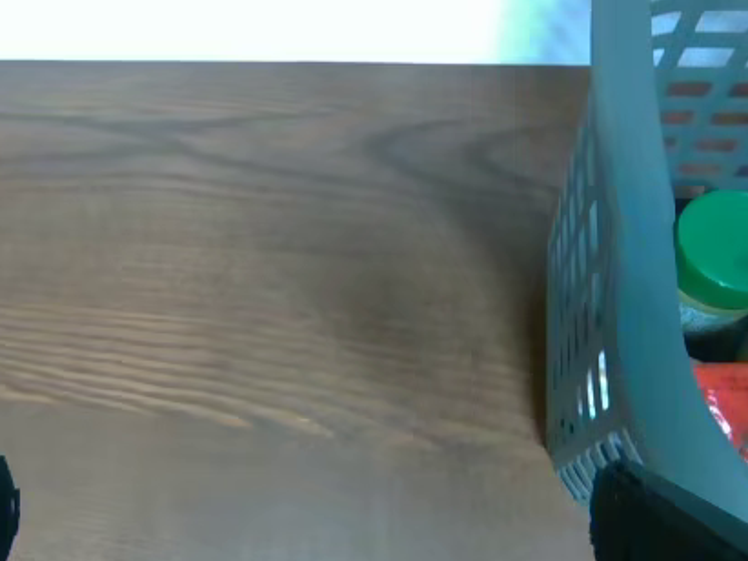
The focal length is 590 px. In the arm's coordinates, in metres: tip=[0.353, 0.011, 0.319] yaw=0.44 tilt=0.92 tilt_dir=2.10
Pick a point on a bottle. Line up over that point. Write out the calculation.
Bottle: pixel (739, 241)
Where the gripper would land: (352, 551)
Gap right in the image ≈ 0.226 m
Gap up in the image ≈ 0.156 m
Image right, in the arm's axes = (cos(yaw), sin(yaw)) = (cos(0.44), sin(0.44)) = (0.905, 0.426)
Image up, in the arm's axes = (-sin(yaw), cos(yaw)) = (-0.426, 0.905)
Move = gap right · image right + gap up · image up = 0.226 · (0.905, 0.426) + 0.156 · (-0.426, 0.905) = (0.138, 0.237) m
Target = tip + move = (0.353, 0.011) + (0.138, 0.237) = (0.491, 0.248) m
Distance to move = √(0.138² + 0.237²) = 0.274 m
Already lined up (within 0.02 m)? 0.274 ≥ 0.02, so no
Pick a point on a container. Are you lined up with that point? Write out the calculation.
Container: pixel (727, 104)
Where the gripper would land: (352, 551)
Gap right in the image ≈ 0.229 m
Gap up in the image ≈ 0.233 m
Image right, in the arm's axes = (cos(yaw), sin(yaw)) = (cos(0.44), sin(0.44)) = (0.905, 0.426)
Image up, in the arm's axes = (-sin(yaw), cos(yaw)) = (-0.426, 0.905)
Move = gap right · image right + gap up · image up = 0.229 · (0.905, 0.426) + 0.233 · (-0.426, 0.905) = (0.108, 0.308) m
Target = tip + move = (0.353, 0.011) + (0.108, 0.308) = (0.461, 0.319) m
Distance to move = √(0.108² + 0.308²) = 0.326 m
Lined up (within 0.02 m)? 0.326 ≥ 0.02, so no
